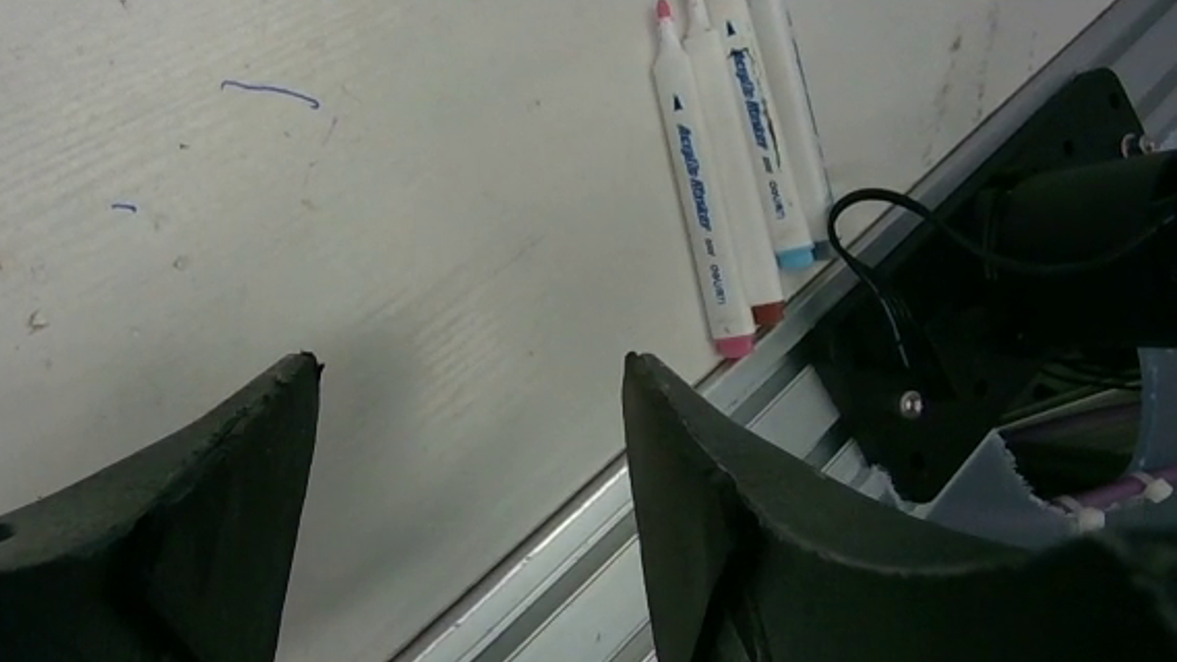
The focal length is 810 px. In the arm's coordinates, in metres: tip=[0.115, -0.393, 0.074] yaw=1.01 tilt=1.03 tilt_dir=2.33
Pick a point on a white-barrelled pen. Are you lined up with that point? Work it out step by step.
White-barrelled pen: pixel (729, 315)
Where the gripper would land if it went straight down: (394, 366)
Offset right in the picture ≈ 0.102 m
Offset up in the picture ≈ 0.014 m
Picture right, in the arm's axes = (cos(yaw), sin(yaw)) = (cos(1.01), sin(1.01)) = (0.532, 0.847)
Picture up, in the arm's axes = (-sin(yaw), cos(yaw)) = (-0.847, 0.532)
Move = offset right × picture right + offset up × picture up = 0.102 × (0.532, 0.847) + 0.014 × (-0.847, 0.532) = (0.042, 0.094) m
Target = tip + move = (0.115, -0.393) + (0.042, 0.094) = (0.157, -0.299) m
Length of the move = √(0.042² + 0.094²) = 0.103 m
Lined up (within 0.02 m)? 0.103 ≥ 0.02, so no
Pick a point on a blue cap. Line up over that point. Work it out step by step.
Blue cap: pixel (793, 259)
Where the gripper would land if it went straight down: (394, 366)
Offset right in the picture ≈ 0.127 m
Offset up in the picture ≈ 0.033 m
Picture right, in the arm's axes = (cos(yaw), sin(yaw)) = (cos(1.01), sin(1.01)) = (0.532, 0.847)
Picture up, in the arm's axes = (-sin(yaw), cos(yaw)) = (-0.847, 0.532)
Move = offset right × picture right + offset up × picture up = 0.127 × (0.532, 0.847) + 0.033 × (-0.847, 0.532) = (0.040, 0.125) m
Target = tip + move = (0.115, -0.393) + (0.040, 0.125) = (0.155, -0.268) m
Length of the move = √(0.040² + 0.125²) = 0.131 m
Lined up before the move (within 0.02 m)? 0.131 ≥ 0.02, so no
